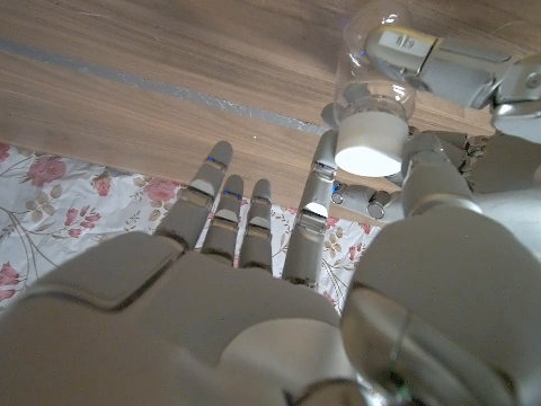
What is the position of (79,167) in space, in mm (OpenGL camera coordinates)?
(-368, 62, -509)

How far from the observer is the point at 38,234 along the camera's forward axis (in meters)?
0.462

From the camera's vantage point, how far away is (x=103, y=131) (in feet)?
1.327

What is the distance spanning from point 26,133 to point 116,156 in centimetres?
13.2

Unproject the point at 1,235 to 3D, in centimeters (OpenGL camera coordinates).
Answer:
(-45.2, -5.1, -44.7)

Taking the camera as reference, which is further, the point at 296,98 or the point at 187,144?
the point at 187,144

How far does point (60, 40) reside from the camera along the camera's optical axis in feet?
0.879

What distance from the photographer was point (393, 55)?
142mm

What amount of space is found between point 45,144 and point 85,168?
0.214ft

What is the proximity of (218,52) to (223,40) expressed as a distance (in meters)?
0.015

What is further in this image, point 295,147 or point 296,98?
point 295,147

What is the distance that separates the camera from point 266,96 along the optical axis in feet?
0.954

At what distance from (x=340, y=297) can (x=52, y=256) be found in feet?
1.817

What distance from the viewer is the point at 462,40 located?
204 millimetres

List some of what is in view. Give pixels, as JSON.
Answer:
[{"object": "white cap", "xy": [366, 151]}]

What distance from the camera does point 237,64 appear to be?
10.28 inches

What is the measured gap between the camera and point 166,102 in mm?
324
